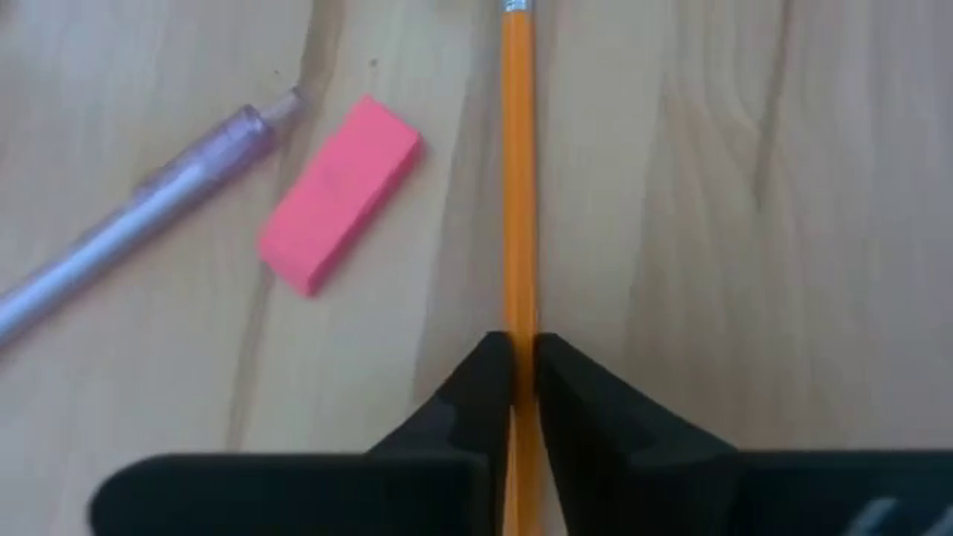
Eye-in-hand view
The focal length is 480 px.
Q: Looking at the picture, what's the actual width of the pink eraser at (338, 195) in inches? Digits only.
A: 0.8
Q: Length of the pink eraser at (338, 195) (longest side) in inches? Digits only.
A: 1.9
Q: From the camera, how far is the purple pen at (136, 224) in inches? Digits only.
A: 4.9
Q: How much distance separates the camera from the yellow pencil at (517, 179) in inches? Digits only.
A: 4.3
